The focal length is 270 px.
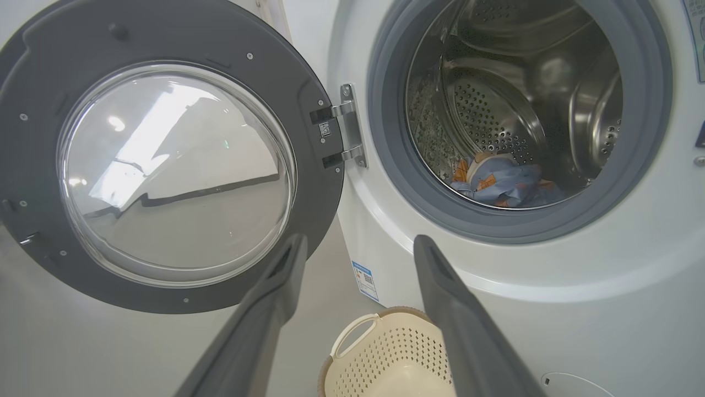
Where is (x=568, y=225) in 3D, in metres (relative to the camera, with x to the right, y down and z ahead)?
(0.231, 0.029, 0.275)

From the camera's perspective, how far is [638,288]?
0.782 feet

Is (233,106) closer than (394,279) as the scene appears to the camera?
Yes

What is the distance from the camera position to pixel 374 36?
1.100 ft

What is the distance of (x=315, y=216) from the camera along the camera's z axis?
0.45m

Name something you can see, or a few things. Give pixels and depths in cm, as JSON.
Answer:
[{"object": "clothes", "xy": [503, 182], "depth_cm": 42.0}]

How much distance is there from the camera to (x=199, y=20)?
0.30m

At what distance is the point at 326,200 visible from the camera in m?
0.45

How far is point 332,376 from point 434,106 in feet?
1.87

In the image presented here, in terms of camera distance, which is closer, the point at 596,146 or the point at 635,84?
the point at 635,84

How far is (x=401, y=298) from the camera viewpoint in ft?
1.79

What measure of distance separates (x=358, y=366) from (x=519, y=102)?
22.81 inches

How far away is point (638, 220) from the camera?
0.23m

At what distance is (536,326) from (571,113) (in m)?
0.38

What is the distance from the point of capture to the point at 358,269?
2.078 feet

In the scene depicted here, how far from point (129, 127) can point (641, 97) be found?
48.3 centimetres

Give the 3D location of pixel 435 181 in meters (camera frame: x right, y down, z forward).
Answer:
(0.149, -0.030, 0.463)

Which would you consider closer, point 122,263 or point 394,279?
point 122,263
